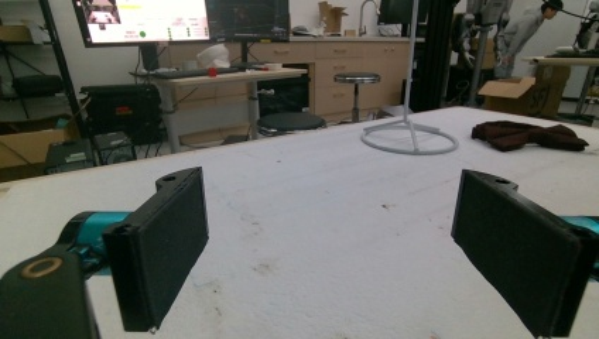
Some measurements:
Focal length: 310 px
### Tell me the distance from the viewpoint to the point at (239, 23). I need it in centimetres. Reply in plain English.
The point at (239, 23) appears at a camera distance of 174.2 cm.

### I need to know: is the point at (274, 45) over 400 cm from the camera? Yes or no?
no

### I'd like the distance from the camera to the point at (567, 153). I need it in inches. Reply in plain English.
Relative to the camera, the point at (567, 153) sits at a depth of 16.1 in.

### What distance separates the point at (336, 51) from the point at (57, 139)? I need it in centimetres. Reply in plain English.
A straight line from the point at (336, 51) to the point at (57, 139) would be 215.8 cm long.

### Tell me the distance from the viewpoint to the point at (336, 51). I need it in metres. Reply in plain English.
In this image, the depth of the point at (336, 51) is roughly 2.614 m.

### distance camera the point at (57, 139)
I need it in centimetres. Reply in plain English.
Measured from the camera, the point at (57, 139) is 198.1 cm away.

